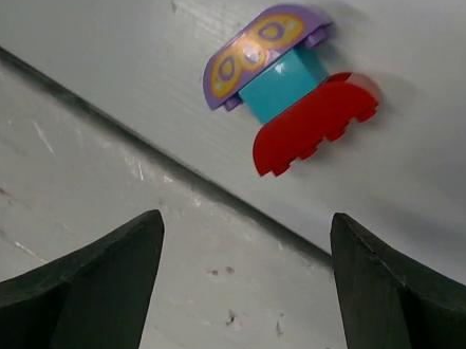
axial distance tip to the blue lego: 63 mm
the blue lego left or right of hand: right
